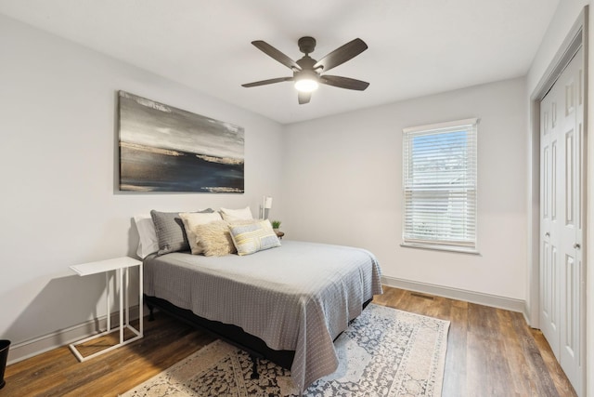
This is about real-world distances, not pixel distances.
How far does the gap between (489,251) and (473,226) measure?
318 millimetres

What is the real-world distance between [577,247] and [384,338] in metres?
1.51

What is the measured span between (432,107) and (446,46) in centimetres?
114

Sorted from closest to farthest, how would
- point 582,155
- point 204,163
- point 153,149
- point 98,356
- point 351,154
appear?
point 582,155 < point 98,356 < point 153,149 < point 204,163 < point 351,154

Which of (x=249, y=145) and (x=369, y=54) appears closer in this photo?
(x=369, y=54)

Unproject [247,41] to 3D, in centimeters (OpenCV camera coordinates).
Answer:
(-42, -134, 220)

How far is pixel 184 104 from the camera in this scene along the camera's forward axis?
3096 mm

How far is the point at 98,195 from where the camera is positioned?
7.89 feet

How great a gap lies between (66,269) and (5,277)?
35cm

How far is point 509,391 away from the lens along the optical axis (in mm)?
1659

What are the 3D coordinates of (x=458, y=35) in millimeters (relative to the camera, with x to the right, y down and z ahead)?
(1316, -1328, 2107)

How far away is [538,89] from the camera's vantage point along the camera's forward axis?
7.44 feet

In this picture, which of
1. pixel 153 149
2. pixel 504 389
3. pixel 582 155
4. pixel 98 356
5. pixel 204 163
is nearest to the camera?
pixel 582 155

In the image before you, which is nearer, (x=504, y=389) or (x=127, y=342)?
(x=504, y=389)

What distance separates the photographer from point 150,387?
5.55 ft

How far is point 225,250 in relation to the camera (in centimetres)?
254

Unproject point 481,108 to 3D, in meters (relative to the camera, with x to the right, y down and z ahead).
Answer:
(2.16, -1.06, 3.02)

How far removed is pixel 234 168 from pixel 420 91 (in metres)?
2.66

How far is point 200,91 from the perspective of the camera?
3.27 m

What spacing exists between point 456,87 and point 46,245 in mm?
4445

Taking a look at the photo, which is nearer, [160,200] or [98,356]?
[98,356]

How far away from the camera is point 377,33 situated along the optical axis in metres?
2.09

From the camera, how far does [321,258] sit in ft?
7.73
